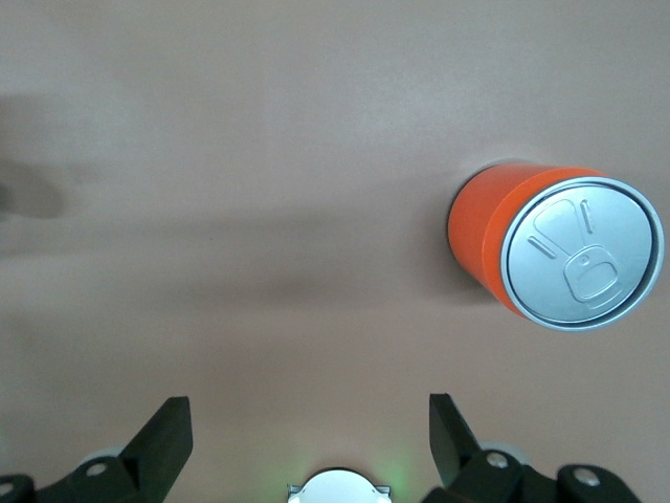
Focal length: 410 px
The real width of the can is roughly 6.4 inches.
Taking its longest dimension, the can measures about 9.8 inches.
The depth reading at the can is 16.0 inches.
